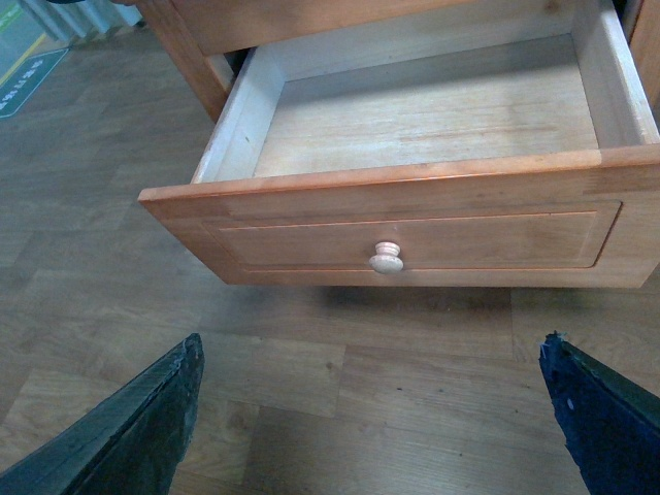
Prompt: Tell me if the tool tip is pointed at the single round knob near x=387, y=259 with no more than 0.04 m of miss. Reply YES or NO.
Response: NO

Prompt: how much further forward from the jaw tips to the single round knob near x=387, y=259
Response: 0.186 m

